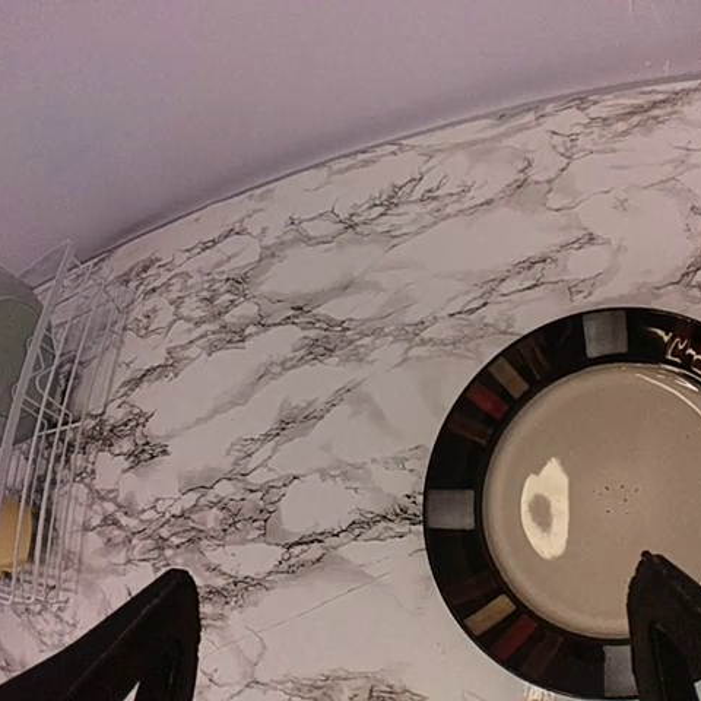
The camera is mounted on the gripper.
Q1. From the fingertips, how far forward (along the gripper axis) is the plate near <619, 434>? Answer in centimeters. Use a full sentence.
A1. Depth-wise, along the approach, the plate near <619, 434> lies in front of the fingers by 15.9 cm.

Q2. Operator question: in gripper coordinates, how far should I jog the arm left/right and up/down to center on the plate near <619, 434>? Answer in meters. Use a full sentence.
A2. To line the gripper up with the plate near <619, 434> in its own frame, it should move 0.124 m right and 0.077 m down.

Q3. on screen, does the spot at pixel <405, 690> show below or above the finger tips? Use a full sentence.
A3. In the 2D image, the spot at pixel <405, 690> is below the finger tips.

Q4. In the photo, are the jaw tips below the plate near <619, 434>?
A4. Yes.

